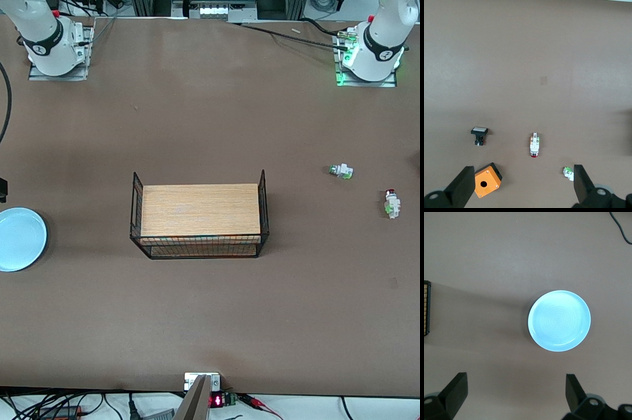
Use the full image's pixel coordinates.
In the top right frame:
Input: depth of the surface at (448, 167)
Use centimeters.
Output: 62.1
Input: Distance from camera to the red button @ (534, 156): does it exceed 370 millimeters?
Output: yes
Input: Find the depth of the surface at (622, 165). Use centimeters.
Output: 59.5
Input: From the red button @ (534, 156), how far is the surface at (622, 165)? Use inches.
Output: 13.0
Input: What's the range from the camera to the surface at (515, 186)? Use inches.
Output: 24.3
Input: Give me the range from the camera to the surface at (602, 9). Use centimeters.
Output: 55.2
